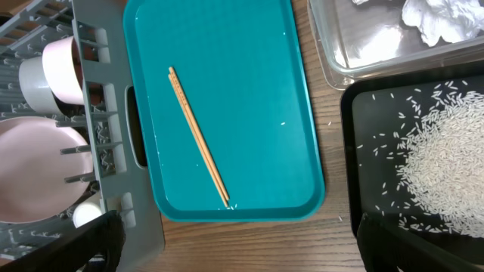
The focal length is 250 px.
Prompt: Gripper needs to face the teal tray at x=225, y=41. What's the shift across and up/down?
Response: left 24 millimeters, up 47 millimeters

Prompt: i need the depth for the teal tray at x=225, y=41
Response: around 366 millimeters

Prompt: what's the forward distance to the white tissue at x=449, y=19 from the fingertips along the tool axis
Response: around 197 millimeters

Prompt: The white tissue at x=449, y=19, left of the hand or right of it?
Response: right

